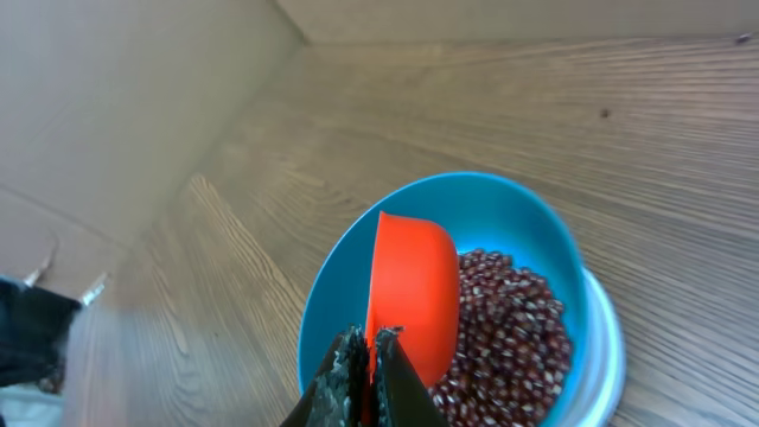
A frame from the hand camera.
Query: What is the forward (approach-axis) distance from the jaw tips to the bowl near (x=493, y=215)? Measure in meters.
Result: approx. 0.144 meters
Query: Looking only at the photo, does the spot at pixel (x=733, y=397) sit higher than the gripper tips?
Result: no
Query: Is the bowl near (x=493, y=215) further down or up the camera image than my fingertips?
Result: up
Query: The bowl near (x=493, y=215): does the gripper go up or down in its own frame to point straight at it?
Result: down
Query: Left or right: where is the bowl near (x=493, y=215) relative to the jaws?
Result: right
